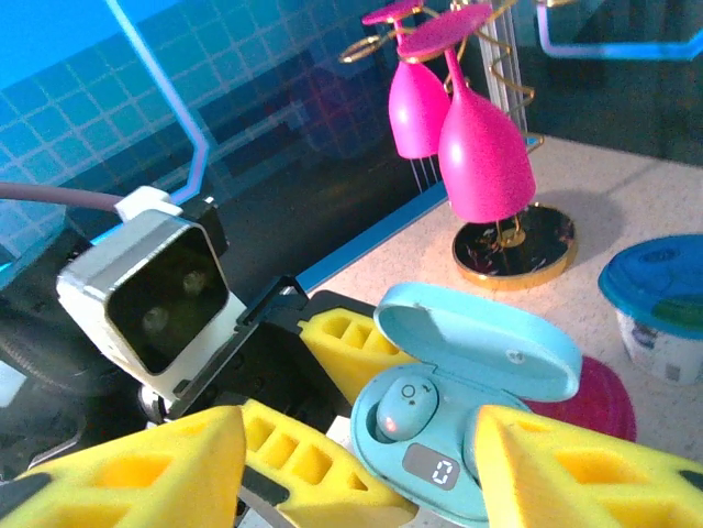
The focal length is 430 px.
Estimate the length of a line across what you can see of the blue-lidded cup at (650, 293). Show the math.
Real size ≈ 11.9 cm
Endpoints: (650, 240), (650, 373)
Size in pixels = 373 − 240 = 133 px
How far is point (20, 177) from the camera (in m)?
0.51
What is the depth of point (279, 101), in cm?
60.8
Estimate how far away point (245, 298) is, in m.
0.71
